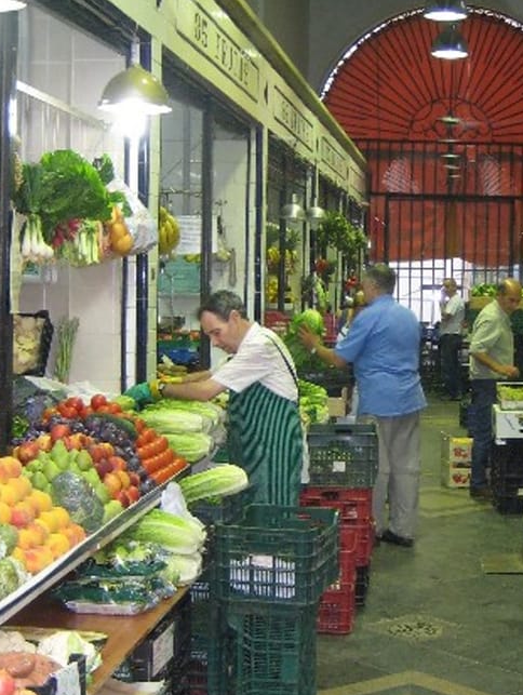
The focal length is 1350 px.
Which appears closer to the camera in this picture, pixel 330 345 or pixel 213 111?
pixel 213 111

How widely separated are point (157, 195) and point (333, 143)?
10838 mm

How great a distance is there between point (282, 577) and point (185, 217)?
15.8 feet

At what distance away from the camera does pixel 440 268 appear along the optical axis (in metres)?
23.9

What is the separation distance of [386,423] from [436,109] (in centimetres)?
1495

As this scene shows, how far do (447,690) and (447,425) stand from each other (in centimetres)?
1195

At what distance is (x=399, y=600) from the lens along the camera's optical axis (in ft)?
26.1

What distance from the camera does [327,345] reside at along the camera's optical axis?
46.5 feet

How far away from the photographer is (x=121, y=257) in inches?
268

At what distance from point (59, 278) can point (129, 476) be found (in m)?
2.10

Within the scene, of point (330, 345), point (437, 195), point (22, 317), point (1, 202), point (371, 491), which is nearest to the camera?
point (1, 202)

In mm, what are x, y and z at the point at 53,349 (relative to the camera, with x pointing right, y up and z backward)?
(-1052, -11, -6812)

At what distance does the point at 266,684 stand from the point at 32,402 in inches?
60.3

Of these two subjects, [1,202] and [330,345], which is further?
[330,345]

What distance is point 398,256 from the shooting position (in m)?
24.0

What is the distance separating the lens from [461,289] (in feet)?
78.1

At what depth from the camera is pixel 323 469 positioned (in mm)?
7855

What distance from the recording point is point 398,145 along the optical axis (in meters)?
23.7

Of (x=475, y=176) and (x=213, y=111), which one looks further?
(x=475, y=176)

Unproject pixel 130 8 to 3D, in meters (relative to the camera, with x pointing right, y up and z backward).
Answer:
(-0.64, 1.66, -6.59)

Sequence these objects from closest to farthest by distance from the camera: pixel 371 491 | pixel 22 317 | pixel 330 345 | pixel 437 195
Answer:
pixel 22 317
pixel 371 491
pixel 330 345
pixel 437 195

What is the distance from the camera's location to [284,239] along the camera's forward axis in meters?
13.6

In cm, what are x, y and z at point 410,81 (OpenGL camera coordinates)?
(258, 461, -2343)
